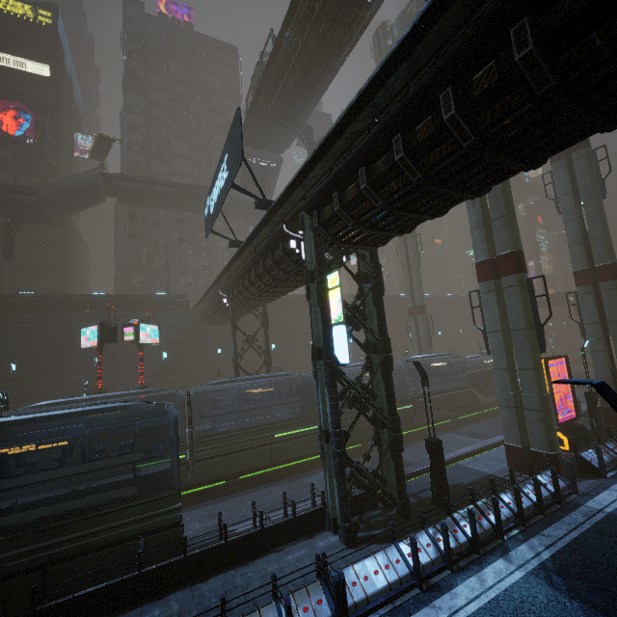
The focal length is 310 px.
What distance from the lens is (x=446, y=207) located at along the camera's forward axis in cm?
880

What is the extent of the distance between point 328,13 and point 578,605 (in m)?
29.7

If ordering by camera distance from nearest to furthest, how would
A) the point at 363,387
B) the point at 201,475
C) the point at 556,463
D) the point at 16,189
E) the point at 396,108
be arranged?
1. the point at 396,108
2. the point at 363,387
3. the point at 556,463
4. the point at 201,475
5. the point at 16,189

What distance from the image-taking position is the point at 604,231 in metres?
19.7

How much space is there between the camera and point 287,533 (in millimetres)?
10688

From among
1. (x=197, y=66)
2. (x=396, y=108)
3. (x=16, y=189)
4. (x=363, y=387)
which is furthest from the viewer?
(x=197, y=66)

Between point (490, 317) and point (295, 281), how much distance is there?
9964 mm

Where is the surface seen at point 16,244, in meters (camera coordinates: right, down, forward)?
(-36.07, -7.93, 38.16)

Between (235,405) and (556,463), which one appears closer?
(556,463)

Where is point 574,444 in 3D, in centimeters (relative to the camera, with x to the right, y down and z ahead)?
(1207, 620, 1402)

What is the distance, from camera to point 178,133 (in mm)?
47312

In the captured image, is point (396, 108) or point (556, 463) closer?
point (396, 108)

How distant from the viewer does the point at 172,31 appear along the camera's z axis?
51250mm

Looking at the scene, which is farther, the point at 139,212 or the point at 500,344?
the point at 139,212

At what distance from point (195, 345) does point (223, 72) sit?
4961 cm

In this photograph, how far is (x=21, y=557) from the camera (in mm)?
8500

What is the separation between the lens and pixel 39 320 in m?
28.5

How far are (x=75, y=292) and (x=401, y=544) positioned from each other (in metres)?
50.0

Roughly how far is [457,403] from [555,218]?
3082 inches

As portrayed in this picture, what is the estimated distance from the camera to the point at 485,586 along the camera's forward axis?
26.5 feet

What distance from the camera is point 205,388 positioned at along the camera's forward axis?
1344 inches

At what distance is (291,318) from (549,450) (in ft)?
98.7

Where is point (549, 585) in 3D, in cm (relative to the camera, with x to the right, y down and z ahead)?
(617, 711, 791)
